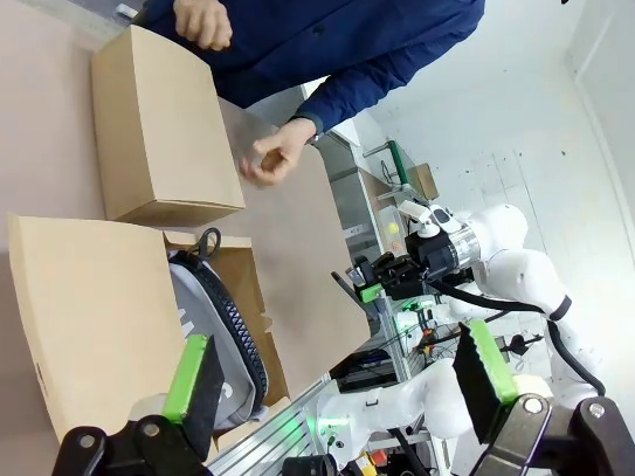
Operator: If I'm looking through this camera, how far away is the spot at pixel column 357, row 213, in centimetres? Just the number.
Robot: 217.3
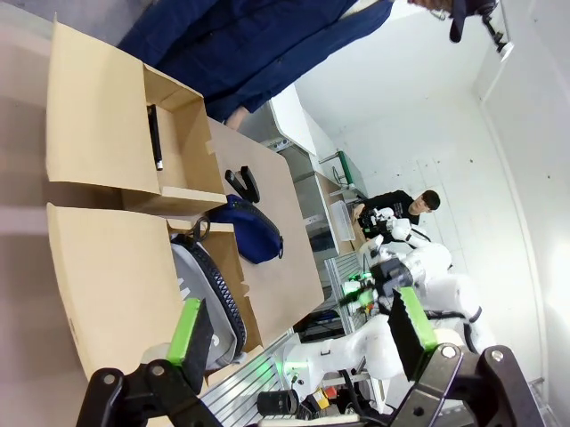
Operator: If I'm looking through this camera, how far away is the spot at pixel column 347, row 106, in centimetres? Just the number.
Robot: 319.7
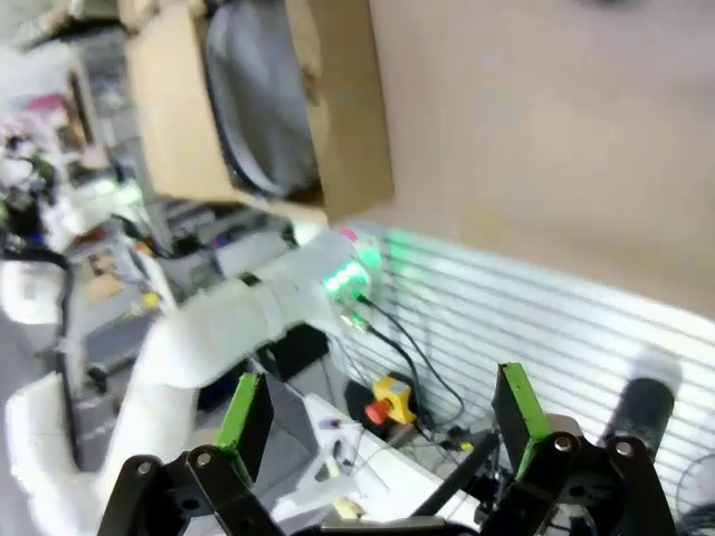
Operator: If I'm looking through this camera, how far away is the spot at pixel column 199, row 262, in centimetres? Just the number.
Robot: 226.8
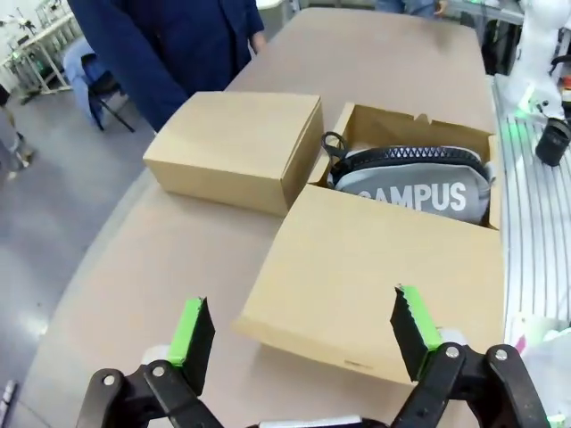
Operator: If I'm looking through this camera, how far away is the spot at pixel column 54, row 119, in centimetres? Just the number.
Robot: 210.9
